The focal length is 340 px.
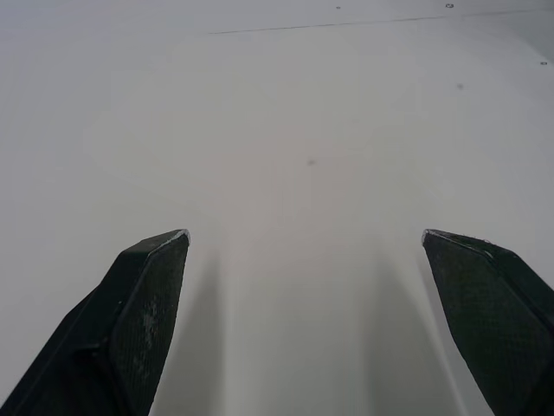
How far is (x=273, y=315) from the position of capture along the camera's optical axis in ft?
0.384

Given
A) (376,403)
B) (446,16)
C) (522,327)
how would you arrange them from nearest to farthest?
(522,327)
(376,403)
(446,16)

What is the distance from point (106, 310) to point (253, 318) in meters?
0.064

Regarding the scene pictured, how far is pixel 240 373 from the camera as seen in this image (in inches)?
4.13

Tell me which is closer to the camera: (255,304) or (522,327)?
(522,327)

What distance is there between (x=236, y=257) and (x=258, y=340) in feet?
0.109

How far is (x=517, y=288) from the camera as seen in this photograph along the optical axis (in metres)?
0.064

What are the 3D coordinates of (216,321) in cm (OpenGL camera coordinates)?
(-2.1, -3.9, -11.7)

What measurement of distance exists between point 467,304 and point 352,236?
6.0cm

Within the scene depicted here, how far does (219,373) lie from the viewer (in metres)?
0.105

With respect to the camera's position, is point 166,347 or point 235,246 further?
point 235,246

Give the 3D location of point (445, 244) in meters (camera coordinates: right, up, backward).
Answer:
(0.043, -0.010, -0.089)

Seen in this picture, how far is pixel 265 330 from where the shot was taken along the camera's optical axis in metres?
0.114

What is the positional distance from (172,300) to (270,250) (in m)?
0.053

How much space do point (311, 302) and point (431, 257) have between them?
0.142 ft

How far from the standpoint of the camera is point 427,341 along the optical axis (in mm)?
107

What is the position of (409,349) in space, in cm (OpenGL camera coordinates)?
(4.1, -4.5, -10.6)

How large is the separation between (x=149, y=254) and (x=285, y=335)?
0.058m

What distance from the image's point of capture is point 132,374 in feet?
0.205

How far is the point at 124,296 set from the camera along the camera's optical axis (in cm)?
6.3

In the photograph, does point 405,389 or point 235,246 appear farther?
point 235,246

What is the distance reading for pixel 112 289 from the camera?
0.064 meters

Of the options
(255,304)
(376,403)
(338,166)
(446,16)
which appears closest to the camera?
(376,403)
